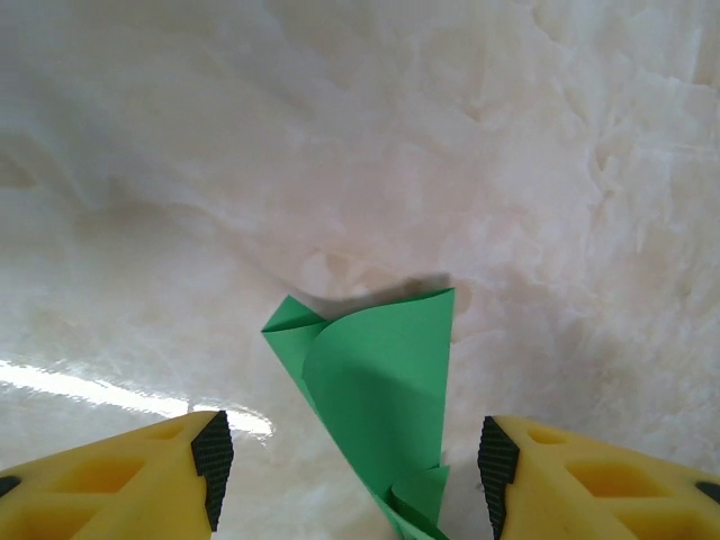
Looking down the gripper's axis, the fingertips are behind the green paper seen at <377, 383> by 7.3 centimeters.
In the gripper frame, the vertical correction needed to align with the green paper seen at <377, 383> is 4.7 centimeters down.
